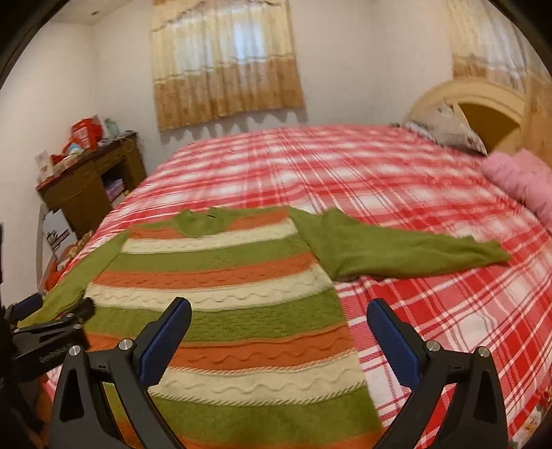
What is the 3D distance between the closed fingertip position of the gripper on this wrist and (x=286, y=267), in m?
0.163

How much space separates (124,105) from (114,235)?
2.286 m

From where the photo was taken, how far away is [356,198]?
44.6cm

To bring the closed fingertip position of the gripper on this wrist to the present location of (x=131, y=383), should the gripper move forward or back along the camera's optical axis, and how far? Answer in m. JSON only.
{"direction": "back", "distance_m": 0.085}

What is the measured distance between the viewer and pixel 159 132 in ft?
6.063

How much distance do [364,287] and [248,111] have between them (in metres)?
2.147

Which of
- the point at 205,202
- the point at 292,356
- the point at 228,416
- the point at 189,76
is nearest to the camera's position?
the point at 228,416

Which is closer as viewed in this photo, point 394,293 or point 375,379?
point 375,379

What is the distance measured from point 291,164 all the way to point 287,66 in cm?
171.4

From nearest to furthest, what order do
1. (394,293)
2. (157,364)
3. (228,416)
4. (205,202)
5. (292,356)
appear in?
(157,364) → (228,416) → (292,356) → (394,293) → (205,202)

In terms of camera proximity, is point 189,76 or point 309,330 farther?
point 189,76

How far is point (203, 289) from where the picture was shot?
0.895ft

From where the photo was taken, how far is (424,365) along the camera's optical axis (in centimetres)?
5.5

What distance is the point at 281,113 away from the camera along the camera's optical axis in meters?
1.920

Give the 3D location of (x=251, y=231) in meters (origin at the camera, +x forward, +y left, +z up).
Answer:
(0.370, 0.047, 0.010)

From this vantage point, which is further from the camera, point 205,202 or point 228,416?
point 205,202

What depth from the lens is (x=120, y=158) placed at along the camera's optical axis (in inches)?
60.58

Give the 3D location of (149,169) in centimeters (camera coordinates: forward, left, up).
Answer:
(206.9, 151.3, 79.7)

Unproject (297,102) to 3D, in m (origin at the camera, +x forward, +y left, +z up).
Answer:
(1.816, -0.191, 1.352)

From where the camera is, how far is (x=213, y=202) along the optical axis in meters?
0.486

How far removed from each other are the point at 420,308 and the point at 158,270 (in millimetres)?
389

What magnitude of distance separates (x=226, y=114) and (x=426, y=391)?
2227 millimetres

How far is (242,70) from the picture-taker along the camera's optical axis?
1565 mm

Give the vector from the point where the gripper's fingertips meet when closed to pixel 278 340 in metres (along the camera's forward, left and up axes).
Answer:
(0.080, 0.001, -0.074)

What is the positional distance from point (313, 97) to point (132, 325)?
2310mm

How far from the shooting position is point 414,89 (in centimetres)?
125.4

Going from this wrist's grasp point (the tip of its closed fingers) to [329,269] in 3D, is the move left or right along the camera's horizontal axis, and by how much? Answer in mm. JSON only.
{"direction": "right", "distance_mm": 66}
